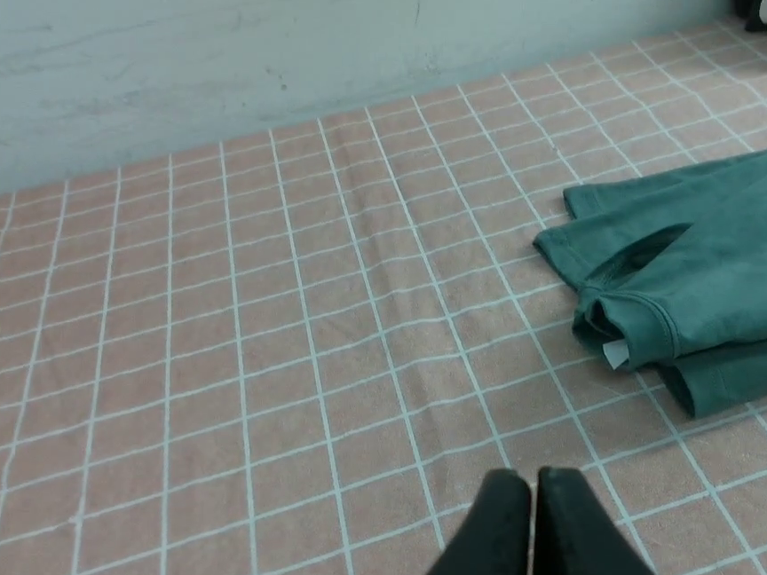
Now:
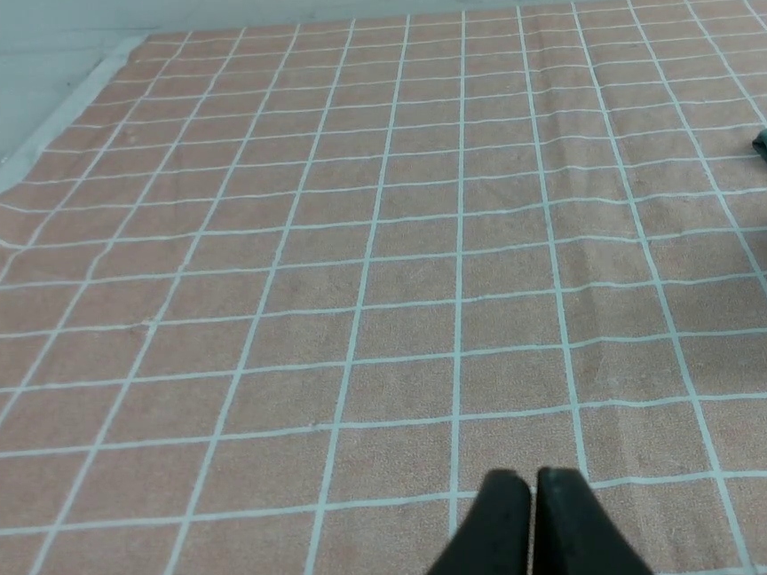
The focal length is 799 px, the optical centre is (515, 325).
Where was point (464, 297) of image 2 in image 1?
[333, 436]
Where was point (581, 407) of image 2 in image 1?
[439, 516]
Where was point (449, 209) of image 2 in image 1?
[303, 352]
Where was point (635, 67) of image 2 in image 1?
[431, 176]
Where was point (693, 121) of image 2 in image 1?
[485, 226]
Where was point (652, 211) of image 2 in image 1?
[465, 324]
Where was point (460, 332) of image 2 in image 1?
[335, 470]
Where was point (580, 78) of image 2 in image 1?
[387, 194]
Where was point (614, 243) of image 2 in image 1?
[441, 361]
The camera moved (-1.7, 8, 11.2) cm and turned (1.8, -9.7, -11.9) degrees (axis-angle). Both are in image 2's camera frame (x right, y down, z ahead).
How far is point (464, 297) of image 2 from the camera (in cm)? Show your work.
In image 1: (333, 436)
Lens distortion: small
Without the rotation = (333, 436) rotated by (-1.8, 9.7, 11.9) degrees = (449, 433)
Shift in y = 433 - 297 = 136 px
Pixels from centre = 433 - 325 = 108 px
Depth = (focal length * move down - pixels from centre * move ahead) / shift = (799 * 8 - 108 * 11.2) / 136 = (6392 - 1209.6) / 136 = 5182.4 / 136 = 38.1 cm
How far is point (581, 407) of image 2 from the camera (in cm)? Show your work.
In image 1: (439, 516)
Lens distortion: small
Without the rotation = (439, 516) rotated by (-1.8, 9.7, 11.9) degrees = (533, 536)
Shift in y = 536 - 407 = 129 px
Pixels from centre = 536 - 325 = 211 px
Depth = (focal length * move down - pixels from centre * move ahead) / shift = (799 * 8 - 211 * 11.2) / 129 = (6392 - 2363.2) / 129 = 4028.8 / 129 = 31.2 cm
